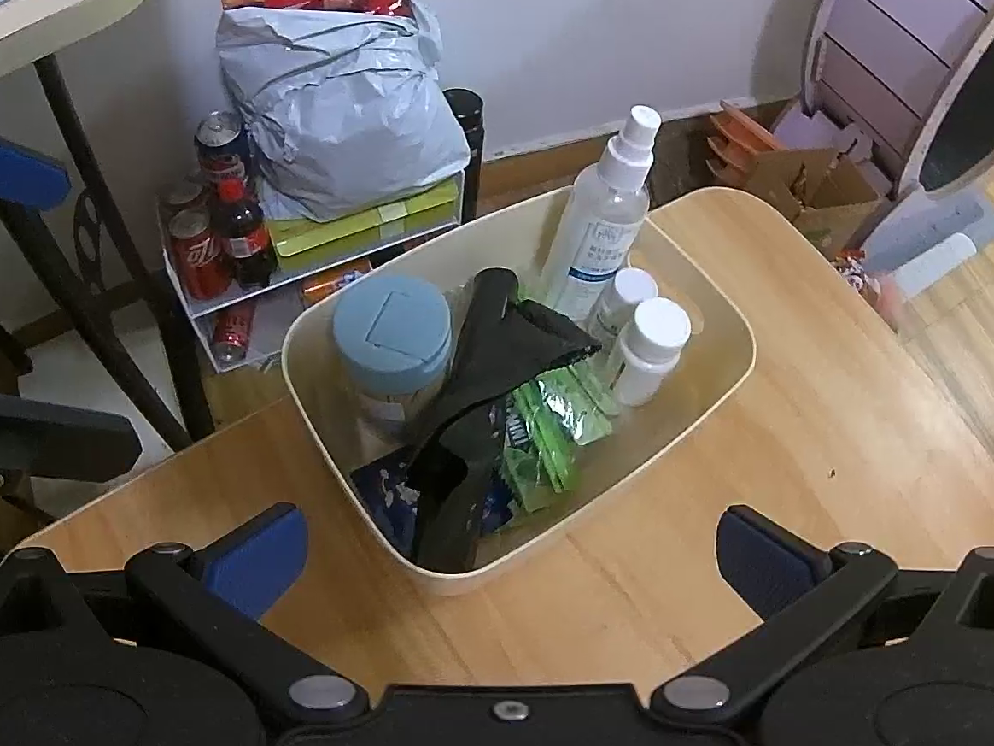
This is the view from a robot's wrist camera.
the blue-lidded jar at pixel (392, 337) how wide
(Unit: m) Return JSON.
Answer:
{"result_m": 0.046}
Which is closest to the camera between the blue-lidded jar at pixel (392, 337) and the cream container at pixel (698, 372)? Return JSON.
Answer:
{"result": "blue-lidded jar"}
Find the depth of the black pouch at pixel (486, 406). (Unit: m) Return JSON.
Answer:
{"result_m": 0.250}
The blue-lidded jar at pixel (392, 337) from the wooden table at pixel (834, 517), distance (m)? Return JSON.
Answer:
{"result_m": 0.263}
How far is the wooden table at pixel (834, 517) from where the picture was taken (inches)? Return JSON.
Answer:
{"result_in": 12.8}
